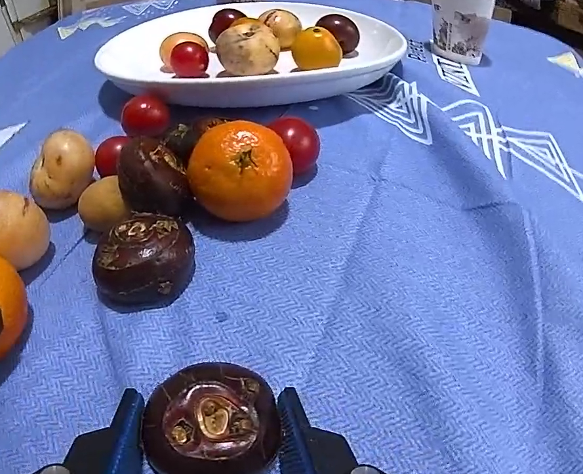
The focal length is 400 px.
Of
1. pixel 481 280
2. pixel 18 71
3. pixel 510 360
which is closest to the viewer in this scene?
pixel 510 360

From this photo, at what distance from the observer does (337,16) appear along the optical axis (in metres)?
0.318

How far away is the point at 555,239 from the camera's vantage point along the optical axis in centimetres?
18.1

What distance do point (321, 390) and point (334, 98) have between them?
0.717 feet

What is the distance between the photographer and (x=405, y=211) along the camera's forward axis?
7.60 inches

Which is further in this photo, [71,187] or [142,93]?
[142,93]

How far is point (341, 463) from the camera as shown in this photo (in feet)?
0.267

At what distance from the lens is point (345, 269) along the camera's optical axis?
6.56 inches

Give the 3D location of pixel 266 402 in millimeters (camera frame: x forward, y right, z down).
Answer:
(107, -6, 46)

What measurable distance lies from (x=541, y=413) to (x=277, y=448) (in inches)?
3.95

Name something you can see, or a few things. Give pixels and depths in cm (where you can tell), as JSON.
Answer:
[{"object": "white oval plate", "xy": [380, 48]}, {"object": "dark brown water chestnut", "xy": [211, 430]}, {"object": "blue patterned tablecloth", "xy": [472, 310], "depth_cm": 15.1}]

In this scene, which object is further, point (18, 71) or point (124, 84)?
point (18, 71)

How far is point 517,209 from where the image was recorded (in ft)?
0.603

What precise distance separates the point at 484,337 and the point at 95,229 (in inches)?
6.95

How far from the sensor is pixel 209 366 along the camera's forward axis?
0.113 meters

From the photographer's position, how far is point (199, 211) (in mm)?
193

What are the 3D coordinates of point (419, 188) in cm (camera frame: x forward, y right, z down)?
(20.7, 6.8, -2.7)

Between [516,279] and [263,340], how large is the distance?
4.53 inches
